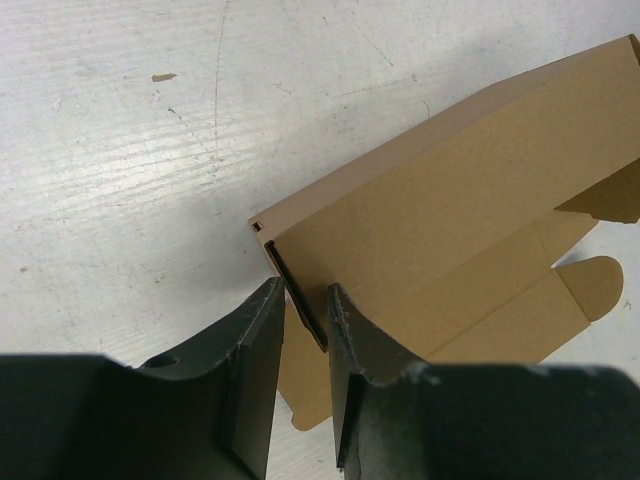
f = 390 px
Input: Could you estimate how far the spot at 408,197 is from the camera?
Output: 152 mm
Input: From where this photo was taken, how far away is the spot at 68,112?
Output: 196 mm
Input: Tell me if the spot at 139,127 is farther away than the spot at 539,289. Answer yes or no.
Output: No
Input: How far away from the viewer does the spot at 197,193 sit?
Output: 217 mm
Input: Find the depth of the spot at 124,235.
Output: 210 mm
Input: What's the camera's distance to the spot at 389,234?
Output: 152 mm
